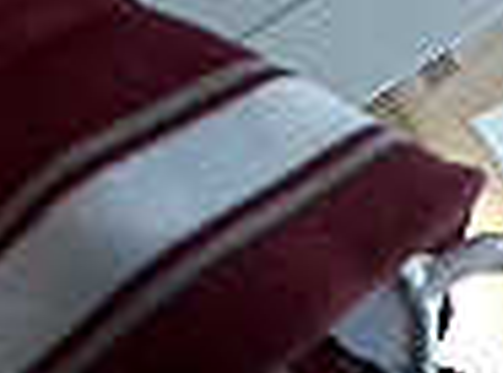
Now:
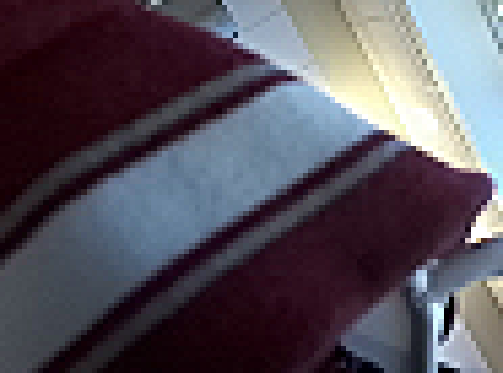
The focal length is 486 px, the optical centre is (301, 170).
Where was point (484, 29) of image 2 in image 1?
out of view
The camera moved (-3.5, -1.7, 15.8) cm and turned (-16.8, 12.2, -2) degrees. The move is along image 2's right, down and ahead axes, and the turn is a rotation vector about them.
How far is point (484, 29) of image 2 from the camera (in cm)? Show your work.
Match in image 1: out of view, so can't triangulate
Depth ≈ 224.8 cm
